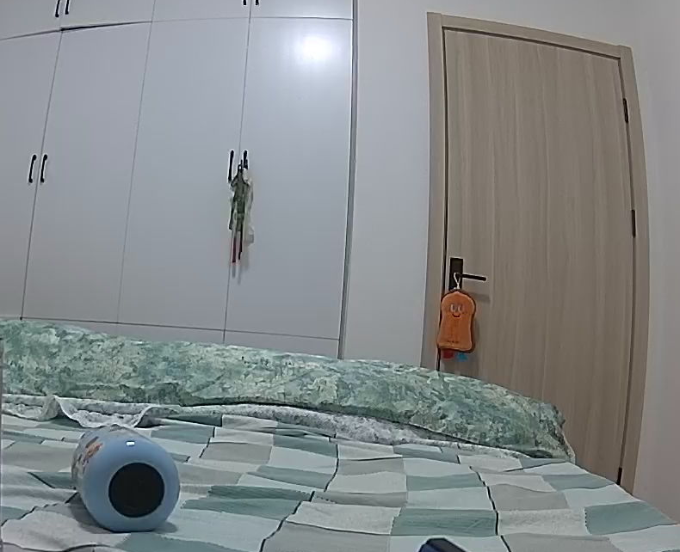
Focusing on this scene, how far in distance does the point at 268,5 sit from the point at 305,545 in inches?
99.52

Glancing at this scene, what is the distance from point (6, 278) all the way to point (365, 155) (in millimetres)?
1539

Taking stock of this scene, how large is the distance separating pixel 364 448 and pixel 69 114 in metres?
2.161

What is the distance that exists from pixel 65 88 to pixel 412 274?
165.1 cm

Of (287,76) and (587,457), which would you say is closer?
(587,457)

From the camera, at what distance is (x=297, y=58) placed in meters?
2.534

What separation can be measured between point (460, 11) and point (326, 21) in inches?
22.44

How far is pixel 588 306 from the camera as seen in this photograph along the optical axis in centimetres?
238.4

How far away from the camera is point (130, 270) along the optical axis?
240.2cm

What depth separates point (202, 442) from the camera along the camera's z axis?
0.938m

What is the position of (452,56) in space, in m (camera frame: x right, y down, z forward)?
(0.489, -0.915, 2.537)

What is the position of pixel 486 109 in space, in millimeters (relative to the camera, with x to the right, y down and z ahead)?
(606, -680, 2502)

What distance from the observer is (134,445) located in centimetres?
47.4

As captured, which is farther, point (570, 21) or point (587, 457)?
point (570, 21)

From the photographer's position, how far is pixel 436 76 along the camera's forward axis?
8.268 ft

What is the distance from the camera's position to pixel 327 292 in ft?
7.824

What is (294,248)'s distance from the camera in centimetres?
241.1

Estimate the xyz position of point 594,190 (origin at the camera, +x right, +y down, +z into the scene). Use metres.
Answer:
(1.037, -0.374, 2.455)

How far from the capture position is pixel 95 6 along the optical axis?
8.518ft

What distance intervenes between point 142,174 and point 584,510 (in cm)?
221.6

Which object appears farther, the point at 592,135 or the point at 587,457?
the point at 592,135
